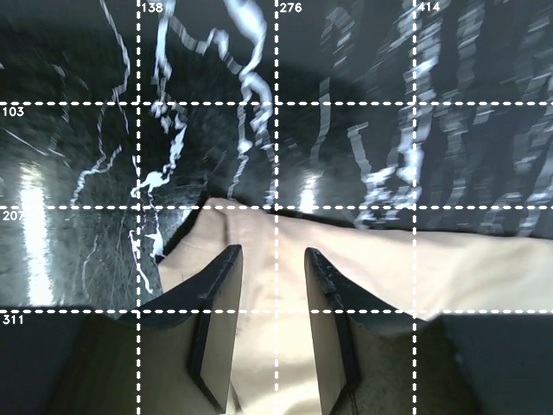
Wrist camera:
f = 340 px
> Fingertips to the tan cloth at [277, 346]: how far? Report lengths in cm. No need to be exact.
~14 cm.
